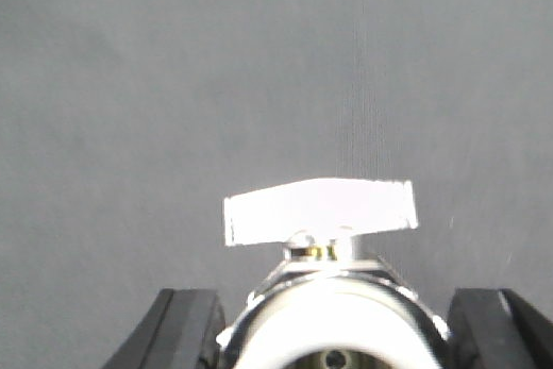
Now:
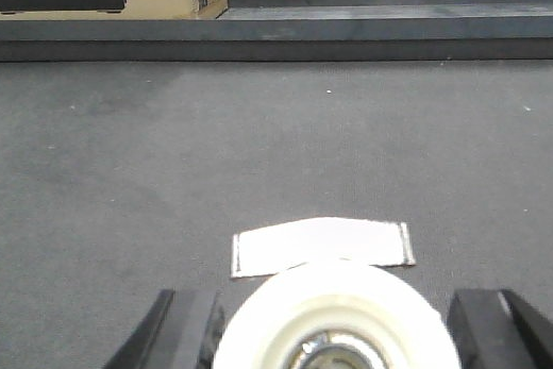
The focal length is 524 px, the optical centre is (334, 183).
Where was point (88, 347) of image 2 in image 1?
[35, 253]
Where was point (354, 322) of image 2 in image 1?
moved
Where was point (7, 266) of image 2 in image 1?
out of view
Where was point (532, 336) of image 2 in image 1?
on the gripper
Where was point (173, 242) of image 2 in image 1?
[133, 122]
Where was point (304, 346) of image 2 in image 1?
moved
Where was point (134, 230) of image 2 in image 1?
[84, 106]
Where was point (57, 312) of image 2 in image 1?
out of view
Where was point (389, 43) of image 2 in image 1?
out of view
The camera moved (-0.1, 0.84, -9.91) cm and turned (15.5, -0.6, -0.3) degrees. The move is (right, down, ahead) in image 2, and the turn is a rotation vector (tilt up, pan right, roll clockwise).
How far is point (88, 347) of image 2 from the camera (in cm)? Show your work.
In image 1: (35, 253)
Lens distortion: small
Without the rotation = (35, 253) rotated by (-15.5, 0.6, 0.3) degrees = (19, 404)
Shift in x = 19 − 88 = -69 px
Pixels from centre = 19 − 334 = -315 px
Depth = (focal length × move right − pixels from centre × move ahead) / shift = (524 × (-0.1) − (-315) × (-9.91)) / (-69) = (-52.4 − 3121.65) / (-69) = -3174.05 / (-69) = 46.0 cm
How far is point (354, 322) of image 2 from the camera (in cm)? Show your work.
In image 1: it moved, so can't triangulate
Depth by eye ≈ 10.5 cm
